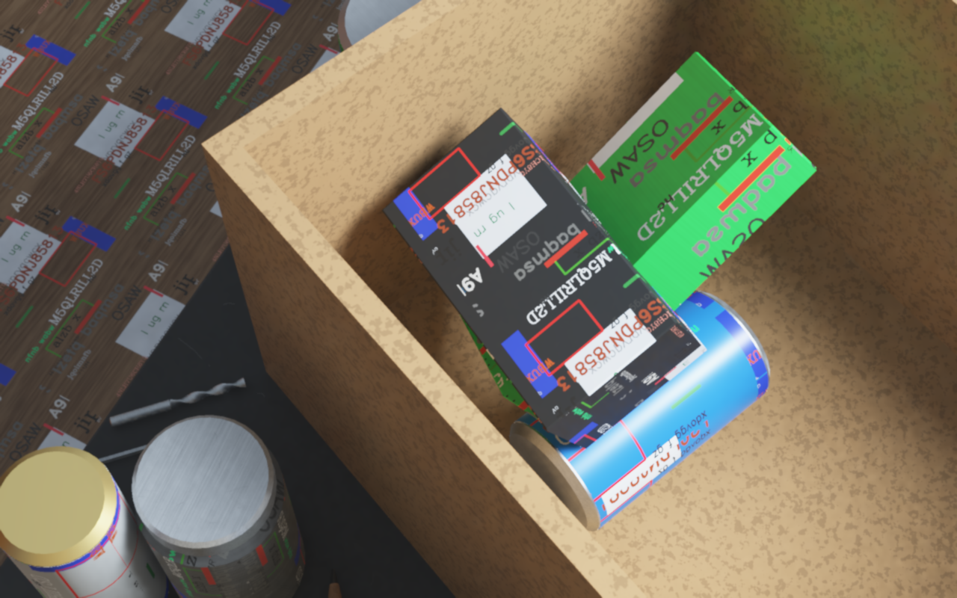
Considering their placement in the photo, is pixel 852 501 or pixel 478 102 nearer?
pixel 478 102

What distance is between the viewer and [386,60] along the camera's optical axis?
2.112 feet

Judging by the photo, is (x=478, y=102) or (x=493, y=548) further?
(x=478, y=102)

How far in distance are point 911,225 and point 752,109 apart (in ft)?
0.471

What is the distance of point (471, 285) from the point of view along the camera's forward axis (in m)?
0.689

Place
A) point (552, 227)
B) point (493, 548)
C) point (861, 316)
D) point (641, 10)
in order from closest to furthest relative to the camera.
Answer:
point (493, 548), point (552, 227), point (641, 10), point (861, 316)

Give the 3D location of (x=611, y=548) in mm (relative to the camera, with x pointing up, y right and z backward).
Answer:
(-125, 66, -767)

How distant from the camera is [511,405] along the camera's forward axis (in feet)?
2.632

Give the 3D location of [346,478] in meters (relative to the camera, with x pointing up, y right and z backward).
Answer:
(-0.092, -0.068, -0.786)

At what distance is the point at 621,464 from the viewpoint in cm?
72.6

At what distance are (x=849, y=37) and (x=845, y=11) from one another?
0.047 feet

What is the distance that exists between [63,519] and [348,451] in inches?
6.48

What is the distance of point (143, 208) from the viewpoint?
1.834 meters

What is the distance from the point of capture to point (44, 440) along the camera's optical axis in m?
1.697

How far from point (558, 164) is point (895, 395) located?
0.715 ft

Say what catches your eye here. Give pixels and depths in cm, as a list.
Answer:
- jar [217,511]: 65.1 cm
- box [541,282]: 67.8 cm

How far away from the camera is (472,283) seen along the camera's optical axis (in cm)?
68.9

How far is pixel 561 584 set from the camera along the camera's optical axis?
57.0 cm
